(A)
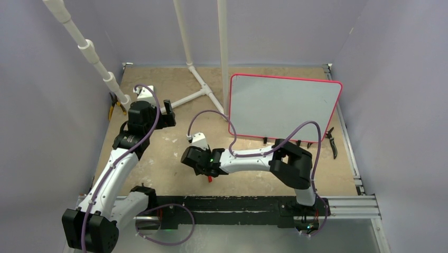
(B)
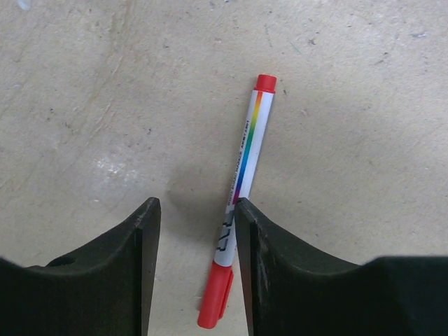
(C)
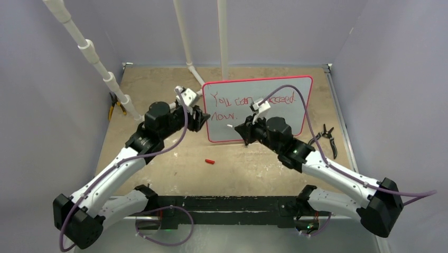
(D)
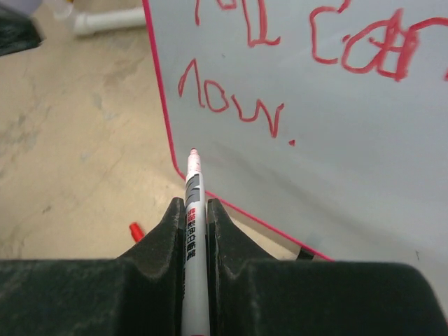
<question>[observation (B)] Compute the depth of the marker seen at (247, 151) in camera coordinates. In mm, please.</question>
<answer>It's roughly 154 mm from the lens.</answer>
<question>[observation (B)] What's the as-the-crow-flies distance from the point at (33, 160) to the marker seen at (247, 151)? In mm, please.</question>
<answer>It comes to 115 mm.</answer>
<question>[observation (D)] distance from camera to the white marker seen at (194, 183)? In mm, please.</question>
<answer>Its depth is about 158 mm.</answer>
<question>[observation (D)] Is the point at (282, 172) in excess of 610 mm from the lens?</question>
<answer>No.</answer>
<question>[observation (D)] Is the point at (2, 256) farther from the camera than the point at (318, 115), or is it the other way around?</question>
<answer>The point at (2, 256).</answer>
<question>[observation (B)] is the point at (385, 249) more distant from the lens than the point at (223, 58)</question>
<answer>Yes.</answer>
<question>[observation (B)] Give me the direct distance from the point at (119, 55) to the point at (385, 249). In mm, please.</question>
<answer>Approximately 174 mm.</answer>
